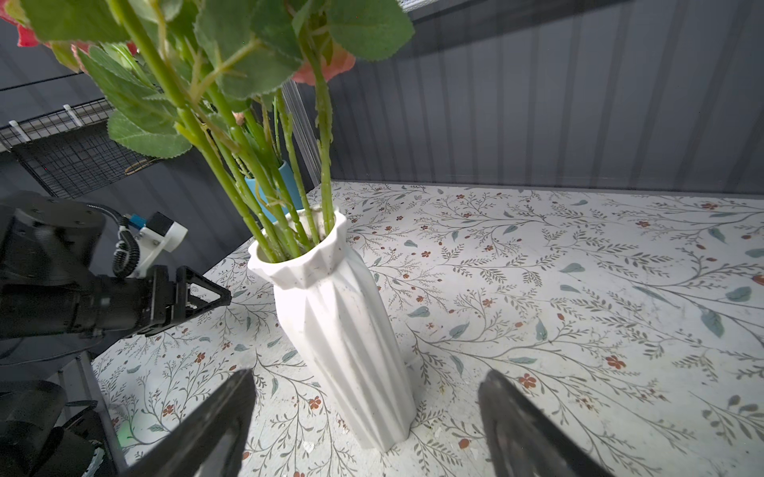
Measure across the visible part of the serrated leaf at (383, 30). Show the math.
Physical size ≈ 4.2 cm
Opposite edges: (329, 30), (414, 30)
Apparent size = 414 − 329 = 85 px
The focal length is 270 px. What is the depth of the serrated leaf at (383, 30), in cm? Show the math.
Depth = focal length × physical size ÷ apparent size = 270 × 4.2 ÷ 85 = 13.3 cm
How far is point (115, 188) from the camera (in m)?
0.57
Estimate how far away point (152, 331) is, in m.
0.33
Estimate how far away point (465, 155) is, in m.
0.65
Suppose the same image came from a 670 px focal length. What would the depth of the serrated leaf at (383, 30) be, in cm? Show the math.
Depth = focal length × physical size ÷ apparent size = 670 × 4.2 ÷ 85 = 33.1 cm
